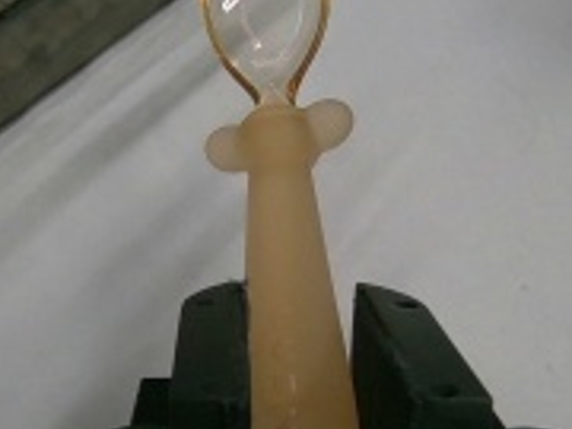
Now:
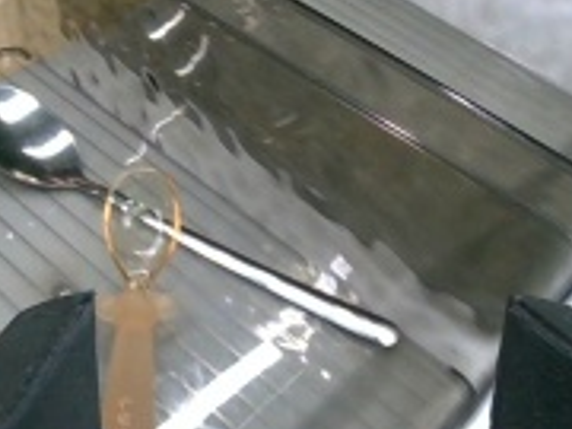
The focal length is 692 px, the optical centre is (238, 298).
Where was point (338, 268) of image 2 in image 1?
out of view
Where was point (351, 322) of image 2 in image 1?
out of view
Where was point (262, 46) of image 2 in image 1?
out of view
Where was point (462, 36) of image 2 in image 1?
out of view
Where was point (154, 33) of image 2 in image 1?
out of view
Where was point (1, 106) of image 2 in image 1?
out of view
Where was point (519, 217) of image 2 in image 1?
out of view
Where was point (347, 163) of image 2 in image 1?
out of view
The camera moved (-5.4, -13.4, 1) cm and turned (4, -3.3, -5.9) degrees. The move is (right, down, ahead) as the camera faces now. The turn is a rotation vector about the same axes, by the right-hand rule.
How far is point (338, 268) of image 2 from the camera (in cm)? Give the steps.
Match in image 1: out of view, so can't triangulate
Depth by eye ≈ 25.4 cm
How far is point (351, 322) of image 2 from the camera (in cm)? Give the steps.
Match in image 1: out of view, so can't triangulate
Depth by eye ≈ 24.2 cm
